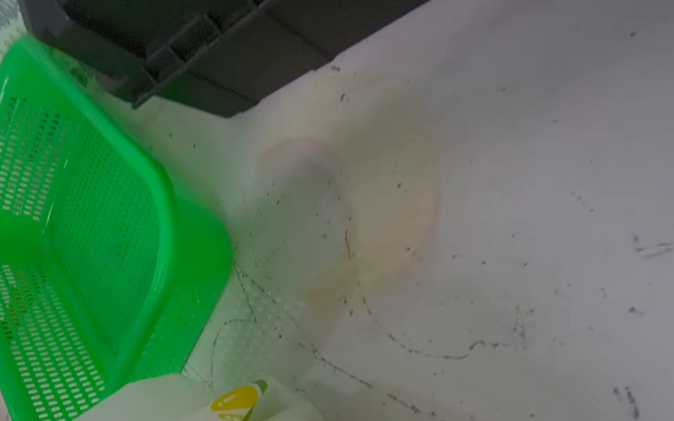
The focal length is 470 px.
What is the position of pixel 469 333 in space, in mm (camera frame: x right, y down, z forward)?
(69, 64, 270)

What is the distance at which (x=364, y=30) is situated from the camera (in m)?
0.323

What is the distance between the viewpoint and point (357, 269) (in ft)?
1.018

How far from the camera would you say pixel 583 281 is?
250 millimetres

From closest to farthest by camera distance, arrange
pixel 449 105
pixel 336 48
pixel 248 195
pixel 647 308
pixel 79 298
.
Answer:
pixel 647 308
pixel 449 105
pixel 336 48
pixel 248 195
pixel 79 298

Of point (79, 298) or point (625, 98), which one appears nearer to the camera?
point (625, 98)

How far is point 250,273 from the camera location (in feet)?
1.164

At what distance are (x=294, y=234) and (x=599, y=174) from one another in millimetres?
177

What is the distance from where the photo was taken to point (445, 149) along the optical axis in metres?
0.295

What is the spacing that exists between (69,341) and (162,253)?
10.45 inches

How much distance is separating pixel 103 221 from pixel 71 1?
0.285 meters

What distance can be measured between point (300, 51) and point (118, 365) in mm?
227

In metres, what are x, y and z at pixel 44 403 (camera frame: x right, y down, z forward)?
(-0.265, 0.163, 0.365)

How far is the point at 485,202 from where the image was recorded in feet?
0.914

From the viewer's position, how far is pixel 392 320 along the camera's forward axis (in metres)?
0.293

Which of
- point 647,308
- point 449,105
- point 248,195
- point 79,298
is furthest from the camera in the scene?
point 79,298

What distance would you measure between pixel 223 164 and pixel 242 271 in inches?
3.42

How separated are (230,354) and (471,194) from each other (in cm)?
20.5

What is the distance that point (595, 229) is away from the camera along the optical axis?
0.826 ft

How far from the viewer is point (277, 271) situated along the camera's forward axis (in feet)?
1.125

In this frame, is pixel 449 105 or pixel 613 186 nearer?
pixel 613 186

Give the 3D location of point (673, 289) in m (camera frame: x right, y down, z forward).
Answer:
(0.141, 0.034, 0.233)

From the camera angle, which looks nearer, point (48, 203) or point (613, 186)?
point (613, 186)
